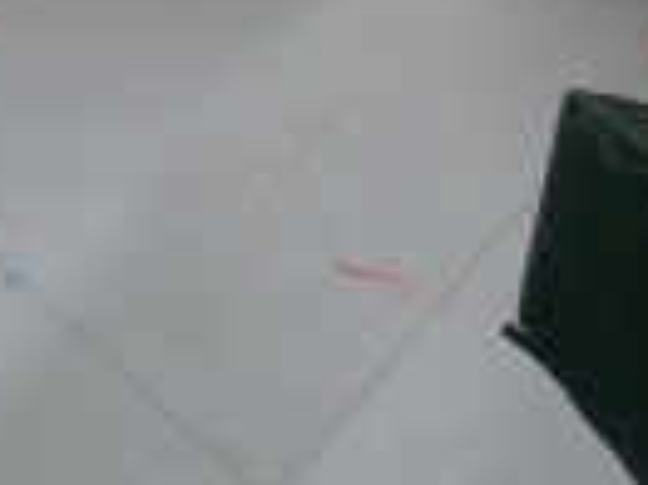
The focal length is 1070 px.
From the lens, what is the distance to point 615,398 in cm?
10.0

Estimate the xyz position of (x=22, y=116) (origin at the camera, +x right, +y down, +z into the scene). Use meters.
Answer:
(-0.050, -0.021, 0.171)

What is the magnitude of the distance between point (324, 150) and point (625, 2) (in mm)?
73

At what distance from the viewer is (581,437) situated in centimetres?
17.1

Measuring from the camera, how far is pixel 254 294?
16.8 cm

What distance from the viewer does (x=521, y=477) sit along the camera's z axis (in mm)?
165

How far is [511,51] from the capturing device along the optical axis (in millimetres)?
208

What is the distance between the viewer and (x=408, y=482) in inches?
6.28

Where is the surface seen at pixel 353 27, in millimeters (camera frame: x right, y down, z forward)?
(4, -39, 201)

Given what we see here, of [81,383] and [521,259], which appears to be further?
[521,259]

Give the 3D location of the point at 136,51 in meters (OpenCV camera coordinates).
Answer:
(-0.033, -0.033, 0.184)

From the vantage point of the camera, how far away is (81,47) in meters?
0.182

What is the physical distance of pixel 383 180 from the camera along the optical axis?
18.5cm

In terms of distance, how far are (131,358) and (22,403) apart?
18 millimetres

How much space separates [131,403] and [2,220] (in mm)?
35

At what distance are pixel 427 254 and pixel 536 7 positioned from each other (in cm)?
6.2

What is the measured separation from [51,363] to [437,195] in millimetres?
71

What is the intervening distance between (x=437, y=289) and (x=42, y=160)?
66 millimetres

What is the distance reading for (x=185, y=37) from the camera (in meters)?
0.189
